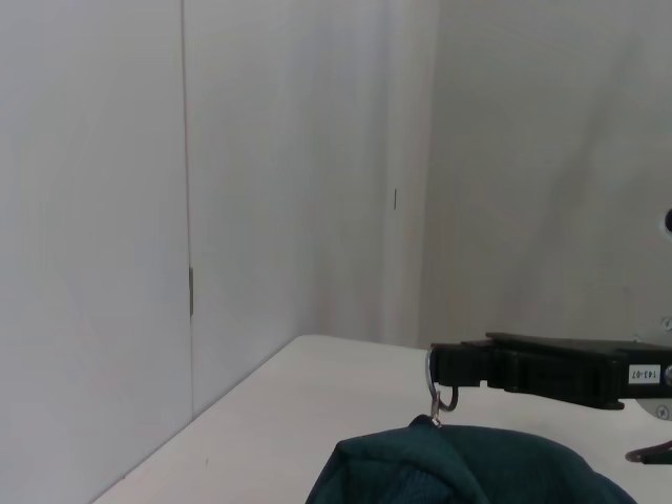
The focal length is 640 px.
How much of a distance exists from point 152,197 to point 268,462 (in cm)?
22.7

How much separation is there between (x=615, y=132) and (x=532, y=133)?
6.69 inches

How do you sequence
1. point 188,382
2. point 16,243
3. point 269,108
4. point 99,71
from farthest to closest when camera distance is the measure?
point 269,108
point 188,382
point 99,71
point 16,243

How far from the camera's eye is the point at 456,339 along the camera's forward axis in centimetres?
158.6

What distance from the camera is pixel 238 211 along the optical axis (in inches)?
23.93

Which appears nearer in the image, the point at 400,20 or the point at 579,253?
the point at 400,20

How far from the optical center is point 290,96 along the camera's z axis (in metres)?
0.692

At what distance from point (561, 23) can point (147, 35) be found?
1.179 meters

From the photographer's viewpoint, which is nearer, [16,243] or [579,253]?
[16,243]

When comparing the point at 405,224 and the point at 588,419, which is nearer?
the point at 588,419

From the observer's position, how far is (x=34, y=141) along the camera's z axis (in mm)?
363

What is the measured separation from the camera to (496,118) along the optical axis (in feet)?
4.788

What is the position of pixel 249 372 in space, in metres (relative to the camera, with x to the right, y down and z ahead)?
(-0.084, 0.125, 0.678)

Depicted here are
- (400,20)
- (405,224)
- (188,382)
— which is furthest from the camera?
(405,224)

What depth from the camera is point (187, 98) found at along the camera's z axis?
50.4cm

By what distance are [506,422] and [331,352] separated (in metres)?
0.231

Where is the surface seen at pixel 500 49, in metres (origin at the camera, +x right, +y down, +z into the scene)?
(0.380, -0.455, 1.430)

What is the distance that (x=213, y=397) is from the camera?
0.607 metres

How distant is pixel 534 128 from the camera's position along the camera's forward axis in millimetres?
1441

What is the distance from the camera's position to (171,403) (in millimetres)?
534

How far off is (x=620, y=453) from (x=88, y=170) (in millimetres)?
486

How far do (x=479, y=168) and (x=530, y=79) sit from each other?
0.725ft

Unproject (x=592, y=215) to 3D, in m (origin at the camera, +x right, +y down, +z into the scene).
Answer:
(0.590, -0.088, 1.443)
